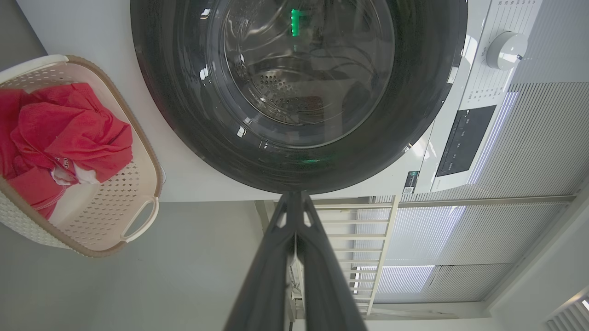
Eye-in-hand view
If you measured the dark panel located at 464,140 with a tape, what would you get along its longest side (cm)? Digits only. 14.2
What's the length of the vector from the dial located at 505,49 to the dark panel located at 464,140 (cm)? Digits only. 16.3
